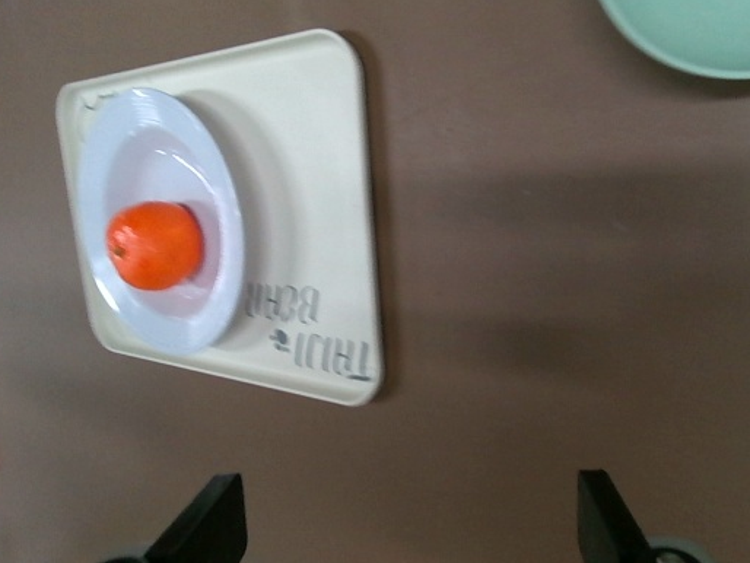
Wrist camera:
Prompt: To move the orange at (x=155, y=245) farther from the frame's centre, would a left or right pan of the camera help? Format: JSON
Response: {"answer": "right"}

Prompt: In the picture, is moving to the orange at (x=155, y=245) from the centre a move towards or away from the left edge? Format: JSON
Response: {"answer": "towards"}

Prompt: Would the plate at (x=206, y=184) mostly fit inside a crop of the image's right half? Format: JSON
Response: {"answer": "no"}

